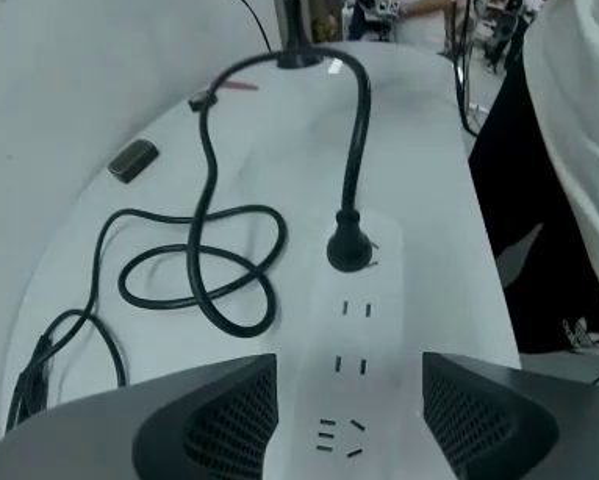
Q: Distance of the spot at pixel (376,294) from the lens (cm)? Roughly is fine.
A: Approximately 16 cm.
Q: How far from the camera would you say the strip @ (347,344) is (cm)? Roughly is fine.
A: Roughly 14 cm from the viewpoint.
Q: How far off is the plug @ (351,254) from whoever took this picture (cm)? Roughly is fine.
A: 16 cm or so.
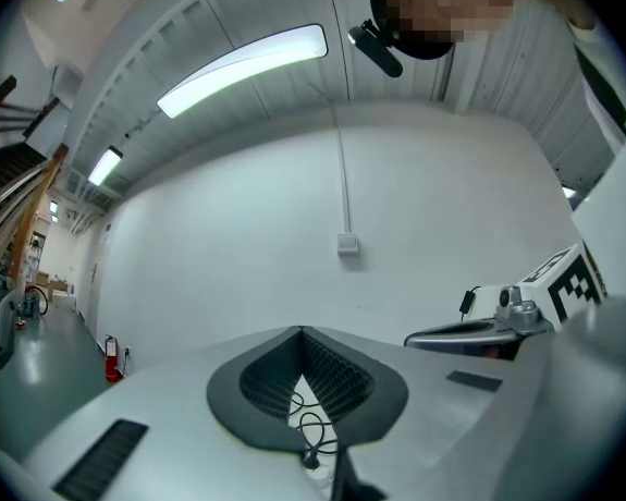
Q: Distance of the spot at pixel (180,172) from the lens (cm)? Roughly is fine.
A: Approximately 137 cm.
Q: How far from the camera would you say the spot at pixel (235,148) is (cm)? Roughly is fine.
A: Roughly 121 cm from the viewpoint.
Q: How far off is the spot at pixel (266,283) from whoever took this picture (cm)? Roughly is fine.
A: 77 cm or so.
